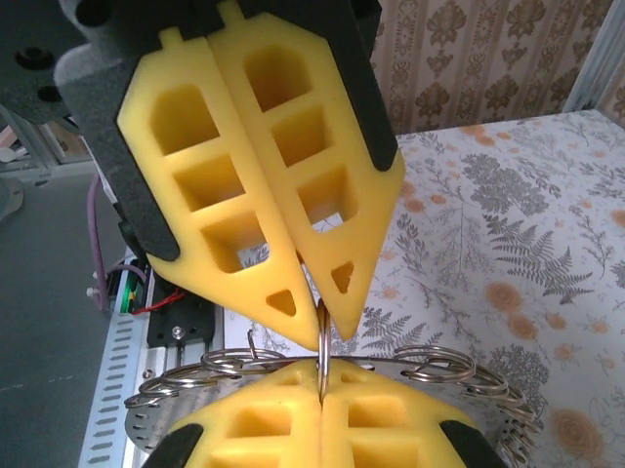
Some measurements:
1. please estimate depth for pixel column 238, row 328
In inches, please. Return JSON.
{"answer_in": 16.8}
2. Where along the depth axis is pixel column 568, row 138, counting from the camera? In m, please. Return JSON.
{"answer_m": 0.653}
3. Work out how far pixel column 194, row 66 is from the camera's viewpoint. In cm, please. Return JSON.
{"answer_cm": 6.5}
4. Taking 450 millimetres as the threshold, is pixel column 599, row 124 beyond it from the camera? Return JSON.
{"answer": true}
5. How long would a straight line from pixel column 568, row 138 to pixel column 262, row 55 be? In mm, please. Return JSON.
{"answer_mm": 749}
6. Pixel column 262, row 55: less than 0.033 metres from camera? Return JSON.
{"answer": false}
